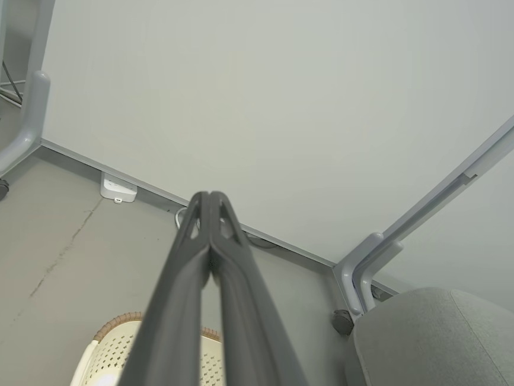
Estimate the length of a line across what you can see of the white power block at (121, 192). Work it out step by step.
Real size ≈ 9.3 cm
Opposite edges: (102, 184), (134, 198)
Size in the image = √((134 - 102)² + (198 - 184)²) = 35 px
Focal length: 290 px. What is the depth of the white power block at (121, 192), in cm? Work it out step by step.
Depth = focal length · real size / size in the image = 290 · 9.3 / 35 = 77.1 cm
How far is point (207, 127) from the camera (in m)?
0.680
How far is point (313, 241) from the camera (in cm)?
86.2
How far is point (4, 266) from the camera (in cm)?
53.0
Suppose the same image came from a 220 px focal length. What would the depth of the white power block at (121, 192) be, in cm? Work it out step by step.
Depth = focal length · real size / size in the image = 220 · 9.3 / 35 = 58.5 cm
